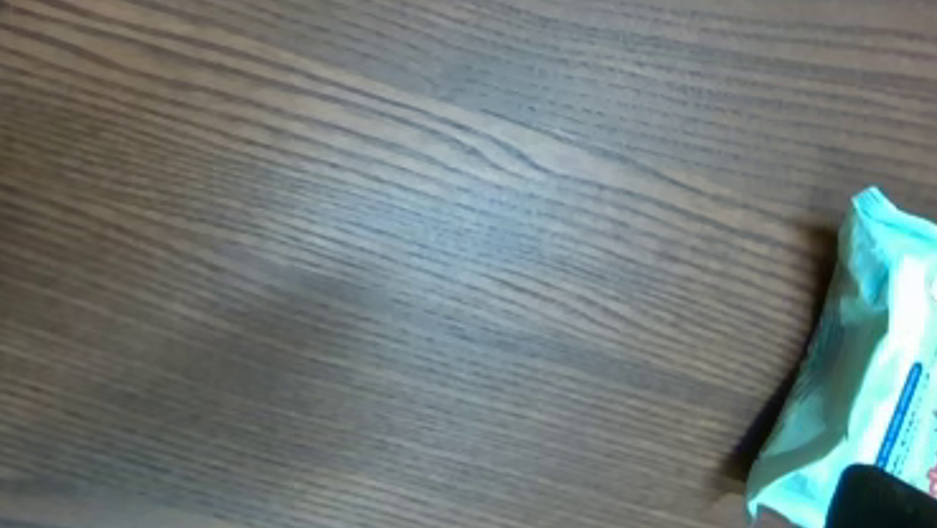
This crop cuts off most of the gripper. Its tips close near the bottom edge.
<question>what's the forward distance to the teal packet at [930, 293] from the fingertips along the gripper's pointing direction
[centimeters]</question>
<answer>17.2 centimeters</answer>
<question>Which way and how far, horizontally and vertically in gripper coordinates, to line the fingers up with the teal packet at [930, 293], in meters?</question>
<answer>right: 0.190 meters; down: 0.074 meters</answer>
